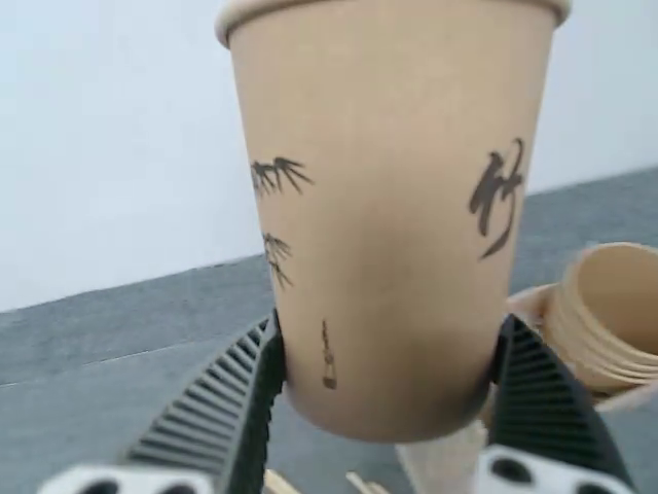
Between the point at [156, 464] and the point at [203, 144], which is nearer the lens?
When the point at [203, 144] and the point at [156, 464] are compared by distance to the camera, the closer is the point at [156, 464].
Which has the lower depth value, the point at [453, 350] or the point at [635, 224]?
Comparing the point at [453, 350] with the point at [635, 224], the nearer to the camera is the point at [453, 350].
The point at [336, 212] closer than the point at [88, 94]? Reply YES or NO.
YES
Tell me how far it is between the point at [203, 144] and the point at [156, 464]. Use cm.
The distance separating the point at [203, 144] and the point at [156, 464] is roughly 35.3cm.
